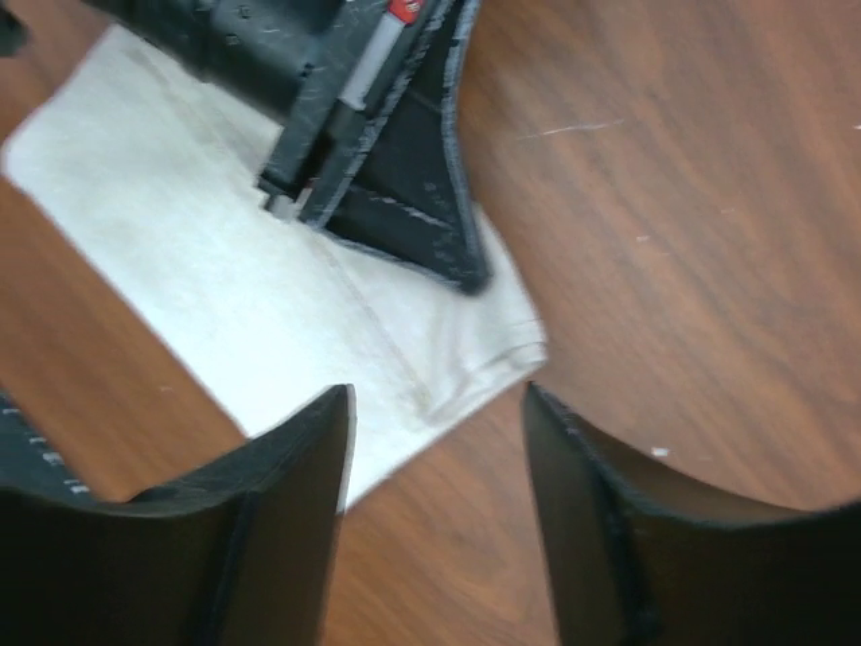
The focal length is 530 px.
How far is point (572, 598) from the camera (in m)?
0.10
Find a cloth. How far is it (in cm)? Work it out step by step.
Position in the image: (141, 158)
Edges: (101, 39), (457, 423)
Apparent size = √((457 − 101)² + (423 − 39)²) = 524 px
Actual size ≈ 25.6 cm
Depth = focal length × actual size / apparent size = 530 × 25.6 / 524 = 25.9 cm
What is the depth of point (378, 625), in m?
0.31
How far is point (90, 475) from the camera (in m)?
0.31
